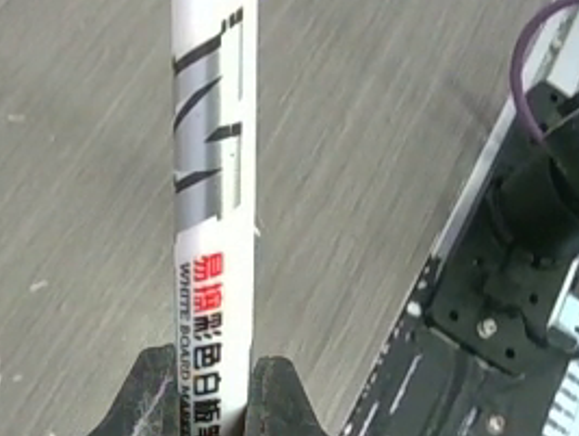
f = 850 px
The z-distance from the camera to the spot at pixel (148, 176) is 46.8 cm.
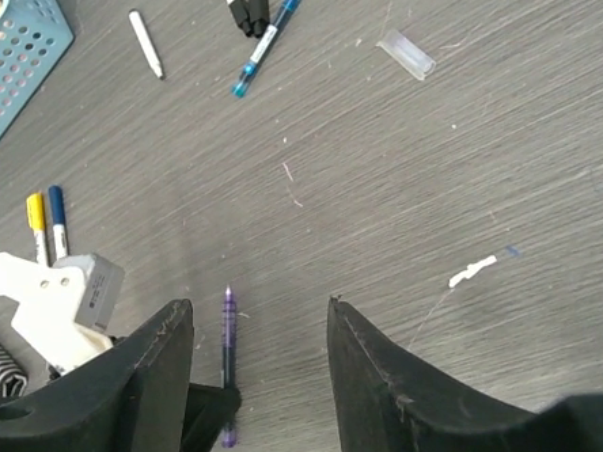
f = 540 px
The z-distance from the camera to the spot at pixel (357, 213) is 37.2 cm.
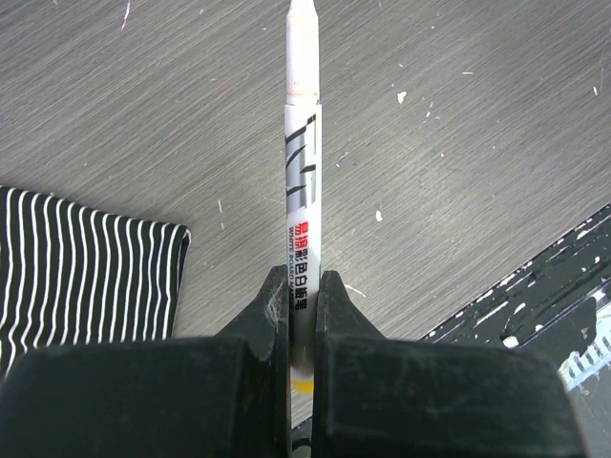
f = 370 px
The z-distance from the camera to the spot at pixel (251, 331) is 8.3 cm.
